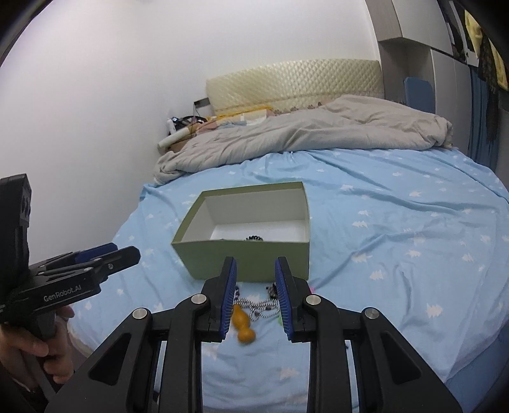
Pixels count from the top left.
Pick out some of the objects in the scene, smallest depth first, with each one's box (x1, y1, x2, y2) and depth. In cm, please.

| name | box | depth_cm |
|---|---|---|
| orange gourd | [231, 304, 256, 344] | 27.3 |
| silver bead chain | [234, 297, 280, 322] | 30.4 |
| green box | [171, 182, 310, 282] | 49.2 |
| beige blanket | [154, 95, 452, 185] | 93.6 |
| cream quilted headboard | [206, 59, 384, 115] | 154.2 |

